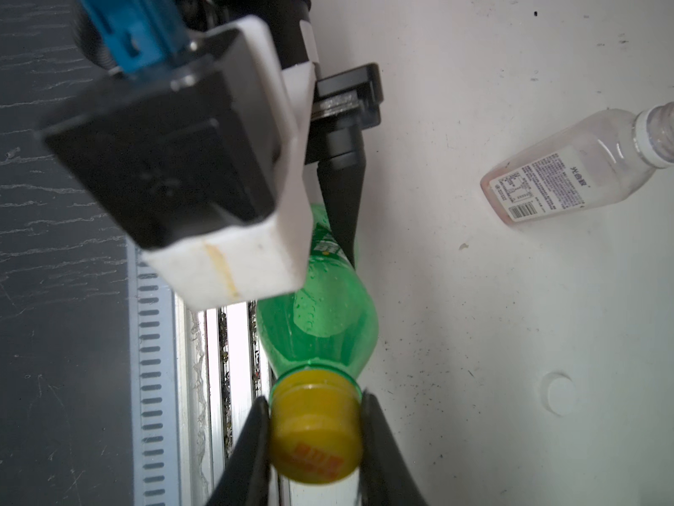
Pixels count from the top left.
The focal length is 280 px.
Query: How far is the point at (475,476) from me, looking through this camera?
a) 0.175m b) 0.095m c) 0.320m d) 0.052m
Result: c) 0.320m
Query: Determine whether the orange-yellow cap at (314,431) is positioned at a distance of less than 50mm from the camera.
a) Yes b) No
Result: b) No
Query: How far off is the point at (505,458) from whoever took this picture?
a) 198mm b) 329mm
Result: b) 329mm
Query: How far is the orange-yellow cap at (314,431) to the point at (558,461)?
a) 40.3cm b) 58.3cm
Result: a) 40.3cm
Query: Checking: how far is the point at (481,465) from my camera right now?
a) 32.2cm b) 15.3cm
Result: a) 32.2cm
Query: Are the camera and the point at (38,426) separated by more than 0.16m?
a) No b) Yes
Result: b) Yes
